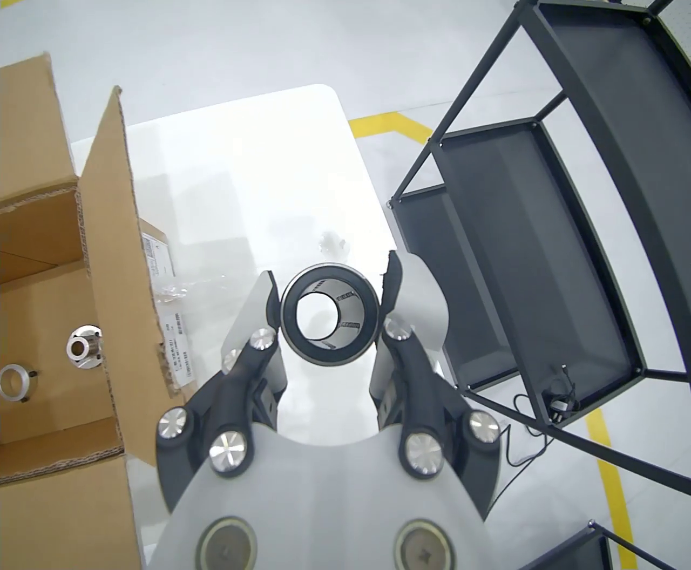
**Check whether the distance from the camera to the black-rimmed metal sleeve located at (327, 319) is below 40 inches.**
Yes.

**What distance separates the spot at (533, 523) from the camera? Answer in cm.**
The depth is 90.0 centimetres.

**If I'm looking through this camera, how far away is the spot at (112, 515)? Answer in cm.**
That's 16.8 centimetres.

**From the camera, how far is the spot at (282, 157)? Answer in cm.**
Depth: 41.3 centimetres.

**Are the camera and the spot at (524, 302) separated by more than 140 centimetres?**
No.

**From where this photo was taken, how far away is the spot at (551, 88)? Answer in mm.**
It's roughly 1345 millimetres from the lens.

